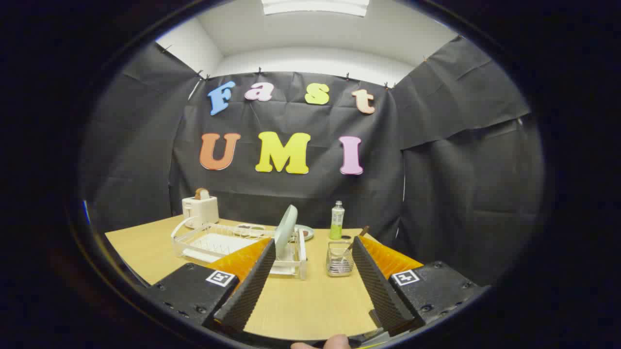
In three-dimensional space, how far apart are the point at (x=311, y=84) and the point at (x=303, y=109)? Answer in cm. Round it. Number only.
32

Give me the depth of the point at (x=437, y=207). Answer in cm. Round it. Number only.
70

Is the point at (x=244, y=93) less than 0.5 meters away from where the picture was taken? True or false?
False

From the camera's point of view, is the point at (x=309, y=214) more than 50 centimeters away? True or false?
True

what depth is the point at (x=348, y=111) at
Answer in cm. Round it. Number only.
112

